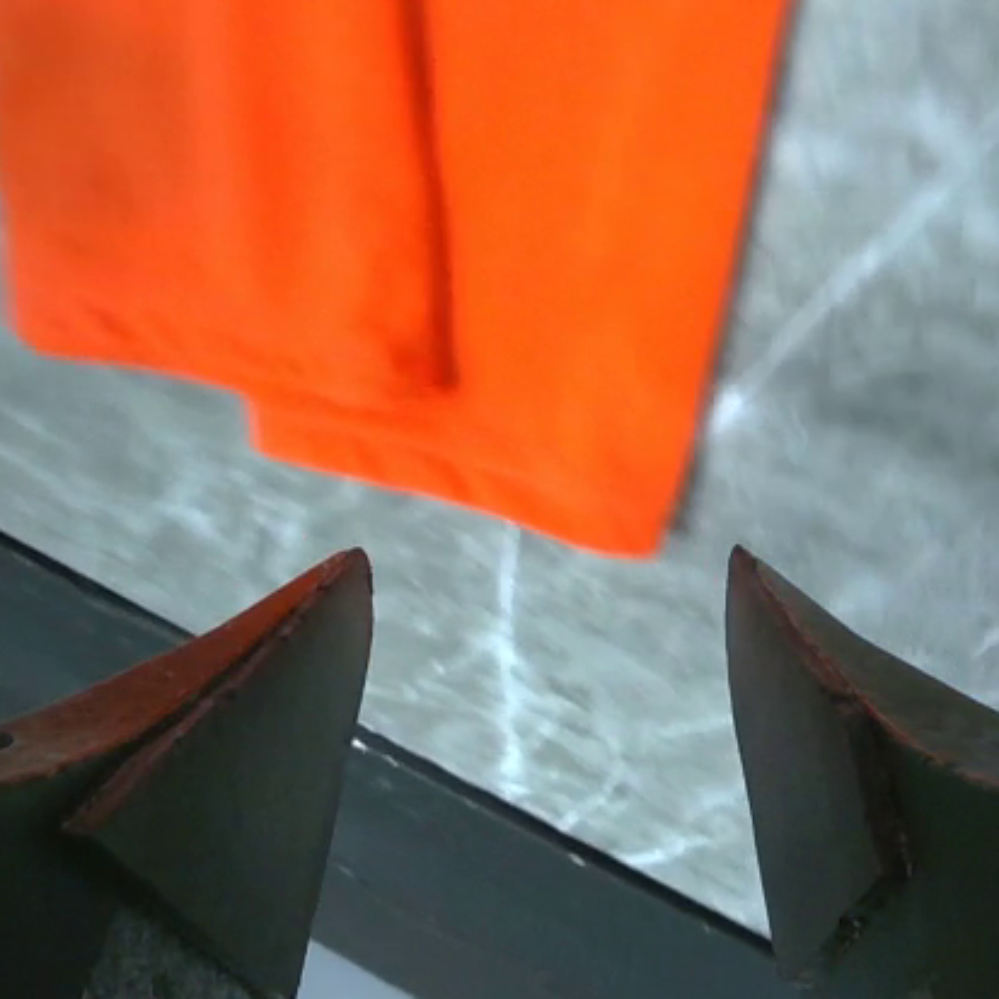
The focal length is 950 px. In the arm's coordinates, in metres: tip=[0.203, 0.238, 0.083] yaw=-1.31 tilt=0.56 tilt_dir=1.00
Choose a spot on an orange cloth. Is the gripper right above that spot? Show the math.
Orange cloth: at (378, 158)
Where the gripper would land: (679, 413)
Gap right in the picture ~ -0.066 m
Gap up in the picture ~ 0.050 m
Picture right, in the arm's axes = (cos(yaw), sin(yaw)) = (cos(-1.31), sin(-1.31)) = (0.258, -0.966)
Picture up, in the arm's axes = (-sin(yaw), cos(yaw)) = (0.966, 0.258)
Move = gap right * picture right + gap up * picture up = -0.066 * (0.258, -0.966) + 0.050 * (0.966, 0.258) = (0.031, 0.077) m
Target = tip + move = (0.203, 0.238) + (0.031, 0.077) = (0.234, 0.315) m
Distance to move = sqrt(0.031**2 + 0.077**2) = 0.083 m
Lined up (within 0.02 m)? 0.083 >= 0.02, so no
